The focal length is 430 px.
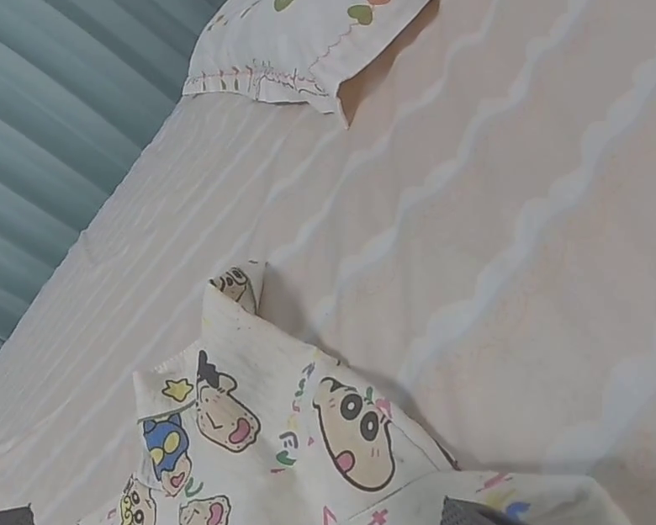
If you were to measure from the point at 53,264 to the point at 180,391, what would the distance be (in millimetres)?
1422

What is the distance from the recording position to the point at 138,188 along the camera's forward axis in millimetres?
872

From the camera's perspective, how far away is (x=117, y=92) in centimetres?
130.9

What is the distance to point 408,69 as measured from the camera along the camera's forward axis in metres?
0.35

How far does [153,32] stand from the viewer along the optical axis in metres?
1.31

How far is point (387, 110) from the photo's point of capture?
1.113ft

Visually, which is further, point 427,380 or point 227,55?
point 227,55

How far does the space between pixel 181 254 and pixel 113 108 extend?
1145 millimetres

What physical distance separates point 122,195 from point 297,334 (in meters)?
0.89

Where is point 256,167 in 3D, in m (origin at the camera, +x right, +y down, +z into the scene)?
(-0.073, -0.100, 0.452)

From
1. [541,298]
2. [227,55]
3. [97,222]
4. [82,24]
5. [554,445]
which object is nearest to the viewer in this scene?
[554,445]

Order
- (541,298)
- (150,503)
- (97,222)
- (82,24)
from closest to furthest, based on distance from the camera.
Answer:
(541,298) < (150,503) < (97,222) < (82,24)

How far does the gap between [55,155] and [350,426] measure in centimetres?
149.6

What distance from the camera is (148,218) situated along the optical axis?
655 millimetres

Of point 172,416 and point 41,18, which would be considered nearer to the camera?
point 172,416

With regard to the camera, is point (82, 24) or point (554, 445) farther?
point (82, 24)

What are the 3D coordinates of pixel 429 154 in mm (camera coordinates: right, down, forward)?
(65, -67, 275)

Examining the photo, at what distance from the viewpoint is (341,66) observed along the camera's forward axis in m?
0.36

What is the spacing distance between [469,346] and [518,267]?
0.135 ft

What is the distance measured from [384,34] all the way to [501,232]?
247 mm

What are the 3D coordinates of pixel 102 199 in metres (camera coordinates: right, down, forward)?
(-0.789, -0.235, 1.398)

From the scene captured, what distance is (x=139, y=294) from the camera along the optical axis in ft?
1.60

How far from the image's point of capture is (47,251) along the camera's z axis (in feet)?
4.48
